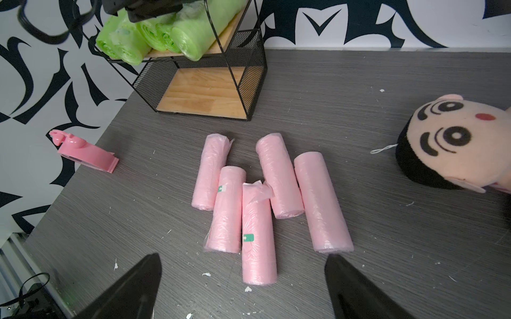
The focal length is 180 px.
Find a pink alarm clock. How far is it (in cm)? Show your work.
Position in the image: (83, 155)
Edge pixels: (77, 162), (86, 141)
Apparent size = sqrt((86 - 77)^2 + (162 - 141)^2) = 23 px
Physical size: about 5.4 cm
Depth = focal length * physical size / apparent size = 180 * 5.4 / 23 = 42.3 cm
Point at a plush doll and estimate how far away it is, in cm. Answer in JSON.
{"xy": [456, 143], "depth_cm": 20.0}
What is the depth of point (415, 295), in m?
0.225
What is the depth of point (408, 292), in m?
0.228
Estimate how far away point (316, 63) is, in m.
0.432
